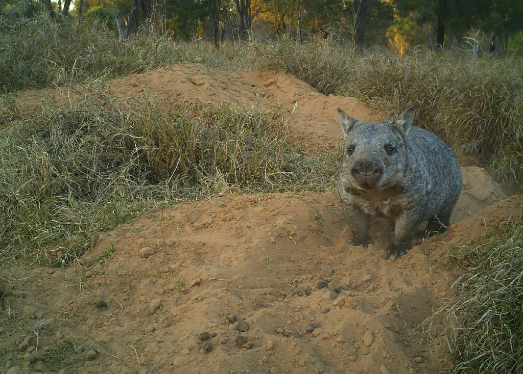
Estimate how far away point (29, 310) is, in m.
3.141
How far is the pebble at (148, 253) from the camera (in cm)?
375.4
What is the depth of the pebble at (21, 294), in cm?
329.5
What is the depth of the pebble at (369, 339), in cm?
294.3
